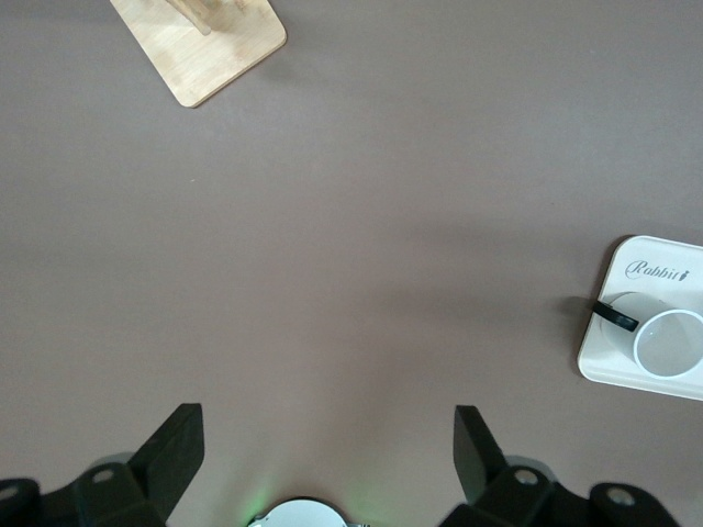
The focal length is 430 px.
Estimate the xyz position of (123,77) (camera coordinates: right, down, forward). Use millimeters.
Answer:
(-296, -244, 540)

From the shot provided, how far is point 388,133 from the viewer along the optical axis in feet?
1.815

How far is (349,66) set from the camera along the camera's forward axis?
1.754ft

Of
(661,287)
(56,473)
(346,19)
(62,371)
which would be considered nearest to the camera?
(346,19)

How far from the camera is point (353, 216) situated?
0.579 meters

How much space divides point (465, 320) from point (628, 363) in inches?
9.98

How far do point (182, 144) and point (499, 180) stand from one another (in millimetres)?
422

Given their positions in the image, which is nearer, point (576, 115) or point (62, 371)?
point (576, 115)

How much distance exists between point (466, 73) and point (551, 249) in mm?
263

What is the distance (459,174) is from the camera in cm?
56.4

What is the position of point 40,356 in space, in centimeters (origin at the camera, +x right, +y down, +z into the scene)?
(-47.1, 13.2, 63.0)

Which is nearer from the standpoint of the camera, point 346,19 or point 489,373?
point 346,19

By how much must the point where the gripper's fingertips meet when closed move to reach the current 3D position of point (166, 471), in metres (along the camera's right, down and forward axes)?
(-0.045, -0.003, -0.040)

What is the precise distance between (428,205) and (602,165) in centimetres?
23.4

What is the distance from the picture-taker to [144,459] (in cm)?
11.6

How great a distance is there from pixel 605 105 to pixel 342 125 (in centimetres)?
34.0

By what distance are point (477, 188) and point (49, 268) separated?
0.607 metres

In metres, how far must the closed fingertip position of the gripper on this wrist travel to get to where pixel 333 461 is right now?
0.561

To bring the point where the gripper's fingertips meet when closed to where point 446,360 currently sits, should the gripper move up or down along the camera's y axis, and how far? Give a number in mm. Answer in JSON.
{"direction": "down", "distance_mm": 74}

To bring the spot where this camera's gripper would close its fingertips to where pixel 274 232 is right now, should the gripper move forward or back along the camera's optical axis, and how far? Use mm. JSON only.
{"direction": "forward", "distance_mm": 420}

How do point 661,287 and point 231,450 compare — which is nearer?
point 661,287

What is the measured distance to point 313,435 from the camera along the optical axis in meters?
0.658

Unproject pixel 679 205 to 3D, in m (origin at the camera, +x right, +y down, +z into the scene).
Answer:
(0.439, -0.084, 0.571)

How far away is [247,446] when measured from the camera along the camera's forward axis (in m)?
0.664

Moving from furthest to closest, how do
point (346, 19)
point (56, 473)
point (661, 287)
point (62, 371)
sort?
point (56, 473) → point (62, 371) → point (661, 287) → point (346, 19)

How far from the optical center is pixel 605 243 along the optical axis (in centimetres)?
58.4

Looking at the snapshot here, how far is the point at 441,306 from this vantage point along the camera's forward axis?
1.994 ft
